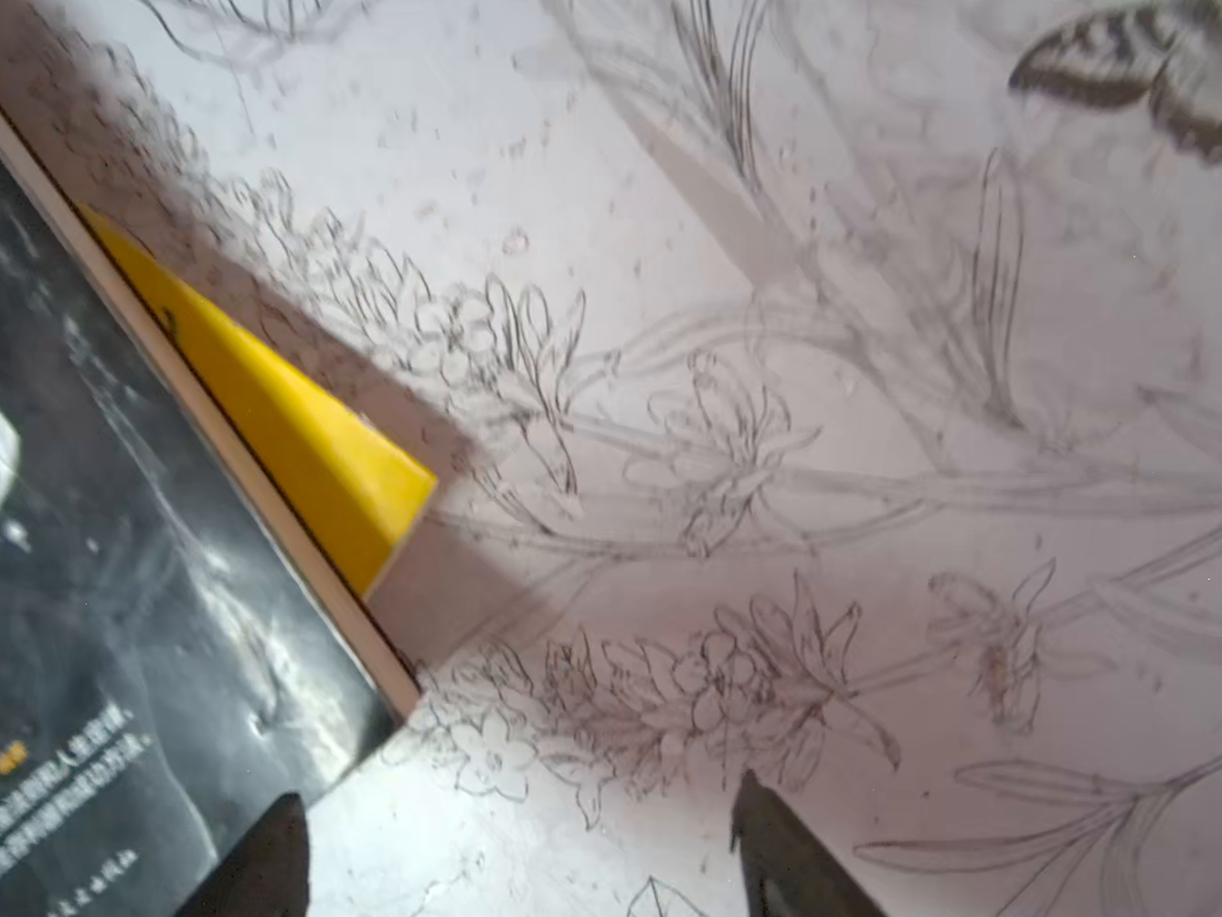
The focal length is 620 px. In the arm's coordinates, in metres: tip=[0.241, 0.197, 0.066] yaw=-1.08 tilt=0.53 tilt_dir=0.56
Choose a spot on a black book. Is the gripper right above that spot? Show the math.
Black book: pixel (15, 637)
Going straight down, the gripper lands at: (523, 714)
Gap right in the picture ~ -0.097 m
Gap up in the picture ~ 0.024 m
Picture right, in the arm's axes = (cos(yaw), sin(yaw)) = (cos(-1.08), sin(-1.08)) = (0.471, -0.882)
Picture up, in the arm's axes = (-sin(yaw), cos(yaw)) = (0.882, 0.471)
Move = gap right * picture right + gap up * picture up = -0.097 * (0.471, -0.882) + 0.024 * (0.882, 0.471) = (-0.025, 0.097) m
New position = tip + move = (0.241, 0.197) + (-0.025, 0.097) = (0.216, 0.294) m
Distance to move = sqrt((-0.025)**2 + 0.097**2) = 0.100 m
Lined up (within 0.02 m)? 0.100 >= 0.02, so no
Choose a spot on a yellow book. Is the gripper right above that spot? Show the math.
Yellow book: pixel (356, 488)
Going straight down, the gripper lands at: (523, 714)
Gap right in the picture ~ -0.035 m
Gap up in the picture ~ 0.051 m
Picture right, in the arm's axes = (cos(yaw), sin(yaw)) = (cos(-1.08), sin(-1.08)) = (0.471, -0.882)
Picture up, in the arm's axes = (-sin(yaw), cos(yaw)) = (0.882, 0.471)
Move = gap right * picture right + gap up * picture up = -0.035 * (0.471, -0.882) + 0.051 * (0.882, 0.471) = (0.028, 0.055) m
New position = tip + move = (0.241, 0.197) + (0.028, 0.055) = (0.269, 0.252) m
Distance to move = sqrt(0.028**2 + 0.055**2) = 0.062 m
Lined up (within 0.02 m)? 0.062 >= 0.02, so no
